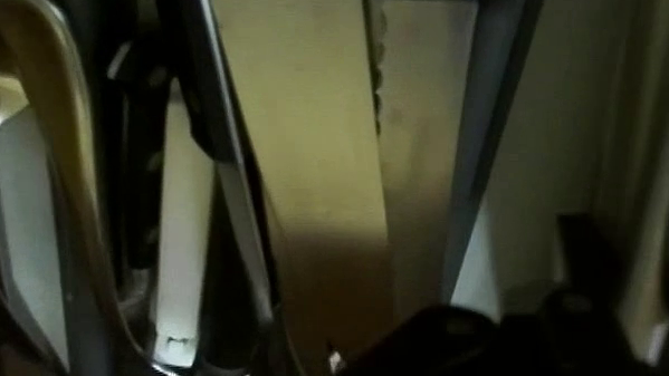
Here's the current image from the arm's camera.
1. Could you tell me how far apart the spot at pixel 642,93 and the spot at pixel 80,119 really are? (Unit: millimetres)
About 162 millimetres.
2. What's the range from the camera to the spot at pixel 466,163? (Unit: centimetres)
About 24 centimetres.
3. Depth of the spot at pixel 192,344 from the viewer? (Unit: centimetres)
About 29 centimetres.
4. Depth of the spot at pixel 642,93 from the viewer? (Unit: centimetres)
About 13 centimetres.
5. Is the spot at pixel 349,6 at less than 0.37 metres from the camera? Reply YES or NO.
YES.
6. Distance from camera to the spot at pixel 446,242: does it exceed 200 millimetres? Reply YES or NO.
YES.
